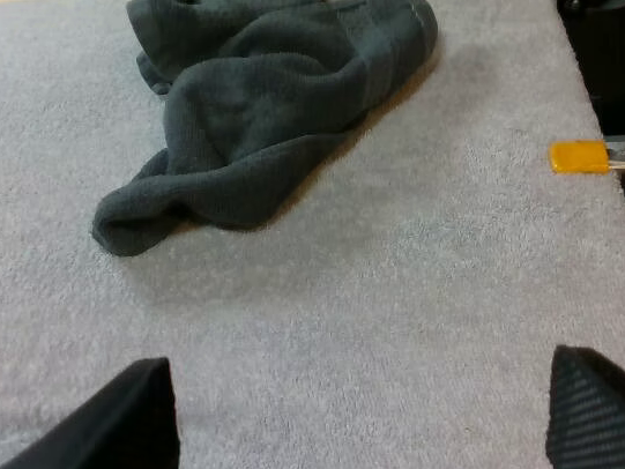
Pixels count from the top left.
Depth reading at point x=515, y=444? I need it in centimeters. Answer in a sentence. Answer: The z-distance from the camera to point x=515, y=444 is 33.4 cm.
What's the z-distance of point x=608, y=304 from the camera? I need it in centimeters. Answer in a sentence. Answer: Point x=608, y=304 has a depth from the camera of 38.0 cm.
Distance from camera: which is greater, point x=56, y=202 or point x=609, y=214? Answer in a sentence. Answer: Seen from the camera, of point x=56, y=202 and point x=609, y=214 the further one is point x=56, y=202.
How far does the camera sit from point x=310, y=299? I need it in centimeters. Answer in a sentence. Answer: Point x=310, y=299 sits 40.7 cm from the camera.
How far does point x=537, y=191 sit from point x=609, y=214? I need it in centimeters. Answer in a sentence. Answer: Point x=537, y=191 lies at a distance from point x=609, y=214 of about 4.4 cm.
